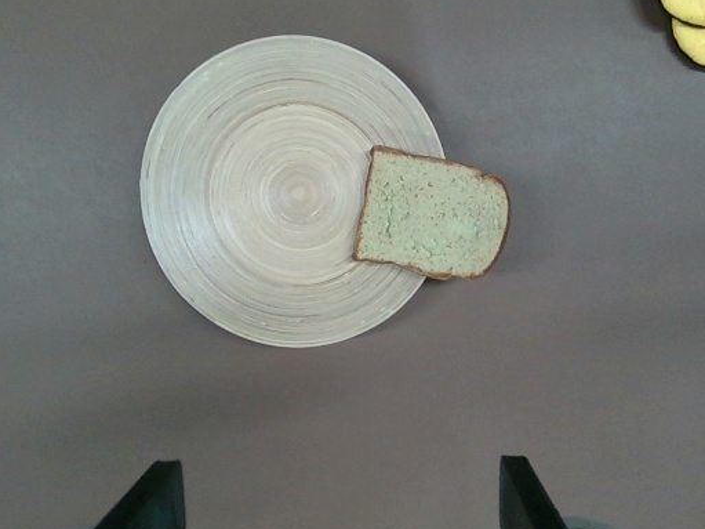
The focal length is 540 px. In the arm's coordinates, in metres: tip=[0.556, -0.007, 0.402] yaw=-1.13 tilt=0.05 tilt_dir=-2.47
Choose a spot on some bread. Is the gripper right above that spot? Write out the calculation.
Bread: pixel (433, 218)
Spot straight below the gripper: (364, 276)
Error right in the picture ≈ 0.068 m
Error up in the picture ≈ 0.059 m
Picture right, in the arm's axes = (cos(yaw), sin(yaw)) = (cos(-1.13), sin(-1.13)) = (0.427, -0.904)
Picture up, in the arm's axes = (-sin(yaw), cos(yaw)) = (0.904, 0.427)
Move = error right × picture right + error up × picture up = 0.068 × (0.427, -0.904) + 0.059 × (0.904, 0.427) = (0.082, -0.036) m
Goal = tip + move = (0.556, -0.007) + (0.082, -0.036) = (0.638, -0.043) m
Length of the move = √(0.082² + (-0.036)²) = 0.090 m
Lined up (within 0.02 m)? 0.090 ≥ 0.02, so no
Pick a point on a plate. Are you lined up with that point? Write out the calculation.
Plate: pixel (261, 141)
Spot straight below the gripper: (364, 276)
Error right in the picture ≈ -0.102 m
Error up in the picture ≈ 0.140 m
Picture right, in the arm's axes = (cos(yaw), sin(yaw)) = (cos(-1.13), sin(-1.13)) = (0.427, -0.904)
Picture up, in the arm's axes = (-sin(yaw), cos(yaw)) = (0.904, 0.427)
Move = error right × picture right + error up × picture up = -0.102 × (0.427, -0.904) + 0.140 × (0.904, 0.427) = (0.083, 0.152) m
Goal = tip + move = (0.556, -0.007) + (0.083, 0.152) = (0.639, 0.145) m
Length of the move = √(0.083² + 0.152²) = 0.173 m
Lined up (within 0.02 m)? 0.173 ≥ 0.02, so no
